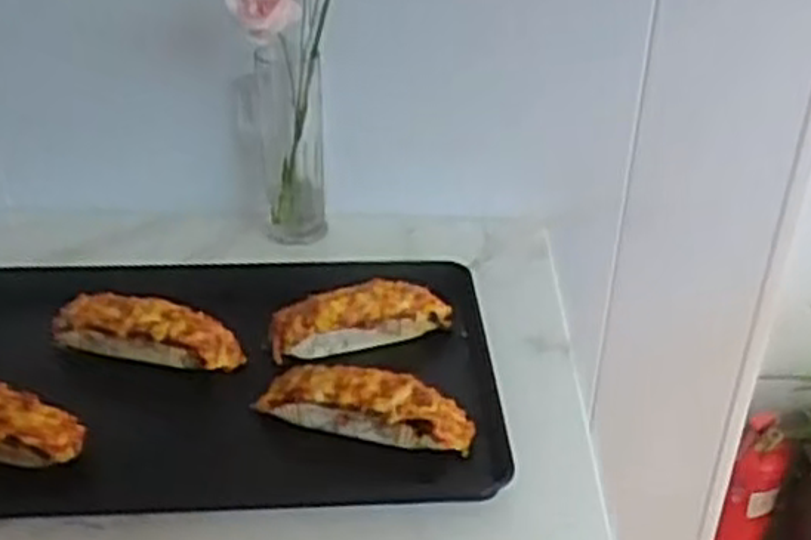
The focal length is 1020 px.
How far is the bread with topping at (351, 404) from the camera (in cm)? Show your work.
Endpoints: (263, 393), (476, 435)
True span ≈ 20.7 cm
Apparent span = √((476 - 263)² + (435 - 393)²) = 217 px
Depth = focal length · true span / apparent span = 1020 · 20.7 / 217 = 97.3 cm
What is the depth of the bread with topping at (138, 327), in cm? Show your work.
Endpoints: (52, 325), (246, 357)
True span ≈ 20.8 cm
Apparent span = √((246 - 52)² + (357 - 325)²) = 197 px
Depth = focal length · true span / apparent span = 1020 · 20.8 / 197 = 107.7 cm
